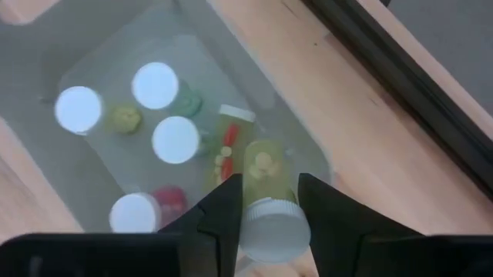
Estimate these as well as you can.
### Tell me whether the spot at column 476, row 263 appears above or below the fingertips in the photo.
below

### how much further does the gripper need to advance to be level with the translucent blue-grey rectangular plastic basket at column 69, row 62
4.4 inches

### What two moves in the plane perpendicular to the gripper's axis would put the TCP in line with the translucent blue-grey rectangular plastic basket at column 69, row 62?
6.1 inches to the left, then 1.7 inches up

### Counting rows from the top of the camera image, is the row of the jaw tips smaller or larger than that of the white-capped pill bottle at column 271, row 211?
smaller

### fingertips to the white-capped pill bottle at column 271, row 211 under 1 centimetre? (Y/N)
N

